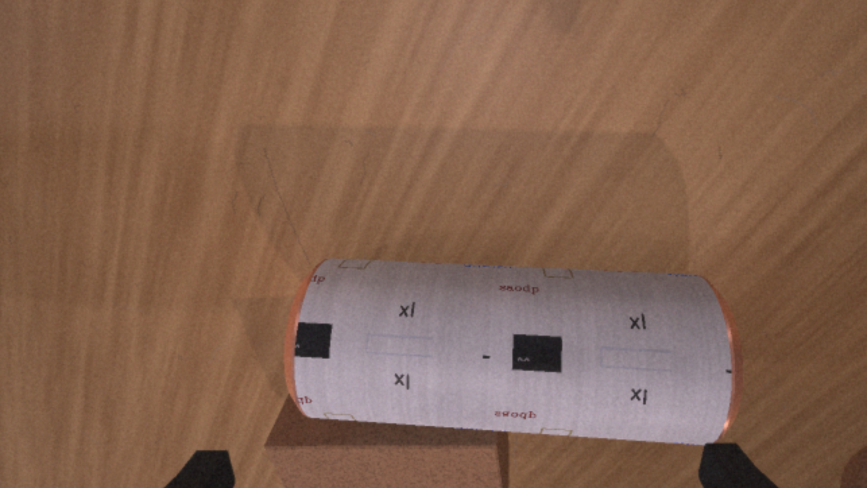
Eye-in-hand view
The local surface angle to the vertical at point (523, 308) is 21 degrees.
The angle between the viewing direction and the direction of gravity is 34 degrees.
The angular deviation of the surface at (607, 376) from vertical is 60 degrees.
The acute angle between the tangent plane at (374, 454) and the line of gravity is 88 degrees.
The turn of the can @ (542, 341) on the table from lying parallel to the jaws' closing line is 0 degrees.
